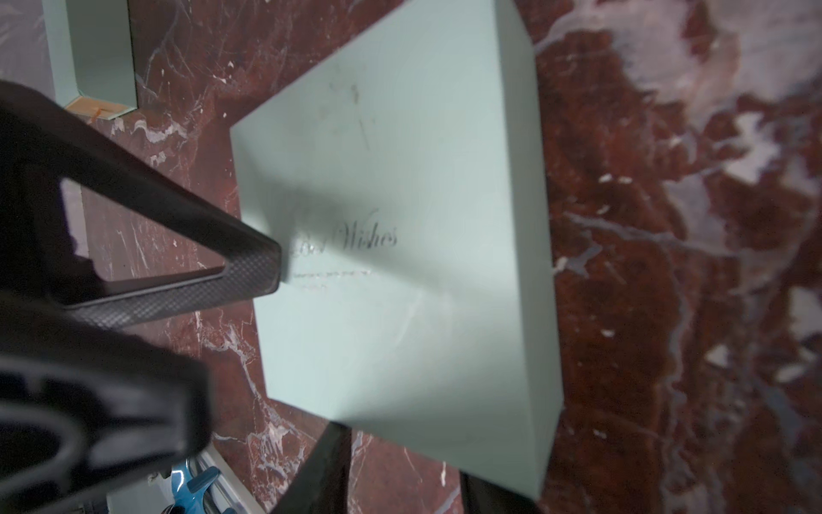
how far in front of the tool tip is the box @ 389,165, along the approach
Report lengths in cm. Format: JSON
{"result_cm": 0.7}
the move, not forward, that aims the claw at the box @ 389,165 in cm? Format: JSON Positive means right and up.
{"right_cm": -0.4, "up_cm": 7.6}
